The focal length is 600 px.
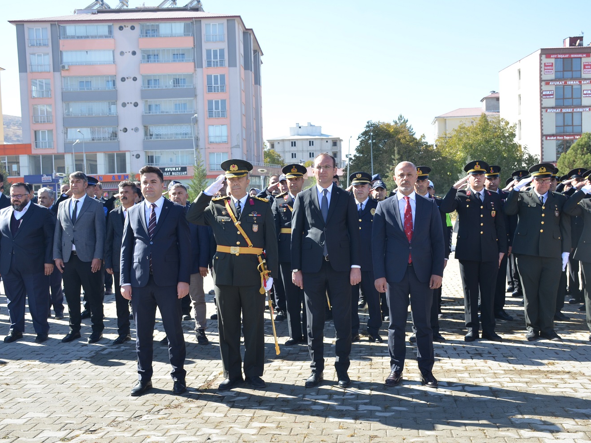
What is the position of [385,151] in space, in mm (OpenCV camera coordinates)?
(8993, -6970, 59199)

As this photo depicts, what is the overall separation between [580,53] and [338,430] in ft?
232

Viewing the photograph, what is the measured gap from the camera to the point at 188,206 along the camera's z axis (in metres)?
9.06

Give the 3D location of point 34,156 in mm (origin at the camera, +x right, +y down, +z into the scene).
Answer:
(-28452, -7109, 65737)

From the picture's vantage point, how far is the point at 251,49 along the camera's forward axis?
229ft

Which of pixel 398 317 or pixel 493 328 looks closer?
pixel 398 317

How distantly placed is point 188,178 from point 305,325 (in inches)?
2225

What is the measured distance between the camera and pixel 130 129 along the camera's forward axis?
64.3 meters

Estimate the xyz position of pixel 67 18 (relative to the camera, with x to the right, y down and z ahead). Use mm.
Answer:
(-23835, -21164, 62858)

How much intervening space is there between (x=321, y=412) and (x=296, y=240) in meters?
1.92

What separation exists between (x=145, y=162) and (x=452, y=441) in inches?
2480

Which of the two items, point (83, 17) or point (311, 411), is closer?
point (311, 411)

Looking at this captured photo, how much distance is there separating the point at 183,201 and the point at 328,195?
3.48m

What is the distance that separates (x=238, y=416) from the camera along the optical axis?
541cm

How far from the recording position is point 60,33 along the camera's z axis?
6341cm

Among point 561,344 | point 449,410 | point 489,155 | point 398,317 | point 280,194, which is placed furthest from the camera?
point 489,155

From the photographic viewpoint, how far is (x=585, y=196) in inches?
346

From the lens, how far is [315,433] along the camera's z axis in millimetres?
4947

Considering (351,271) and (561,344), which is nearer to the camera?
(351,271)

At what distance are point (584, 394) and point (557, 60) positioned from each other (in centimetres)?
6819

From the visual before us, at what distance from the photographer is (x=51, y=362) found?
25.4 ft

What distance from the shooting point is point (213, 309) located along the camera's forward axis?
38.1 feet

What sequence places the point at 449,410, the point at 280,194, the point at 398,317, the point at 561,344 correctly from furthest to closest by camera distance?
the point at 280,194 > the point at 561,344 > the point at 398,317 > the point at 449,410
